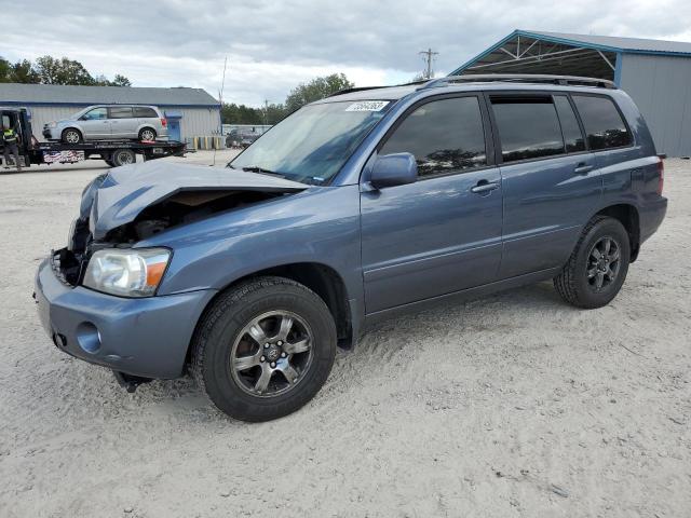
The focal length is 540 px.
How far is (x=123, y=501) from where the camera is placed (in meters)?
2.35

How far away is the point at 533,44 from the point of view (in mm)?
22172

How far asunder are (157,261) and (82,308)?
43 cm

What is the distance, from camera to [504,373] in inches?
135

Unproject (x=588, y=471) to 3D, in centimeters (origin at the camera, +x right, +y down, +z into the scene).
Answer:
(111, 97, 246)

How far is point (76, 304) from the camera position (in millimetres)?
2604

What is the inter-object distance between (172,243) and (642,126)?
4.10 metres

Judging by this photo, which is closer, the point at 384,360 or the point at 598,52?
the point at 384,360

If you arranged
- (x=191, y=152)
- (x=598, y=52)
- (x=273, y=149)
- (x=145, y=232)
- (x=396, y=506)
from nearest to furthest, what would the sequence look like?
(x=396, y=506)
(x=145, y=232)
(x=273, y=149)
(x=598, y=52)
(x=191, y=152)

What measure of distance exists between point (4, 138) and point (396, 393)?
2094 centimetres

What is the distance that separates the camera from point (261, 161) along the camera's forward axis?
3912mm

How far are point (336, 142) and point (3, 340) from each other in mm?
2913

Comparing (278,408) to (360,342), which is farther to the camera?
(360,342)

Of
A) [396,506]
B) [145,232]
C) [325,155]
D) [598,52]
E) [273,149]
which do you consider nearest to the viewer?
[396,506]

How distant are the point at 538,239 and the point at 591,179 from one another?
0.72 m

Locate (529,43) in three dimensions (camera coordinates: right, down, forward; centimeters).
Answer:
(763, -893, 2231)

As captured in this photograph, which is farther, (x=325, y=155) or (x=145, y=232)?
(x=325, y=155)

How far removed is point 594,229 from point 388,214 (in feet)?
6.63

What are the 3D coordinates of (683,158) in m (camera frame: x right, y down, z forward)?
(13.33, -3.98, 21.20)

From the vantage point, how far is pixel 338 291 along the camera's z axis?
10.3 ft

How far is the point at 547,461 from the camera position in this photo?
254 cm

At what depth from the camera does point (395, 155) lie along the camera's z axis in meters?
2.98

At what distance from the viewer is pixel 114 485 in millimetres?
2449
